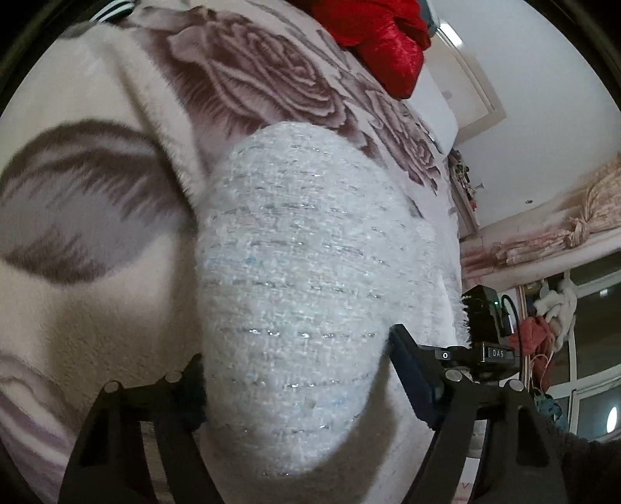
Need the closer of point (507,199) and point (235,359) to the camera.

point (235,359)

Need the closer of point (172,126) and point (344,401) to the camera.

point (344,401)

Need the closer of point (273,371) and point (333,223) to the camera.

point (273,371)

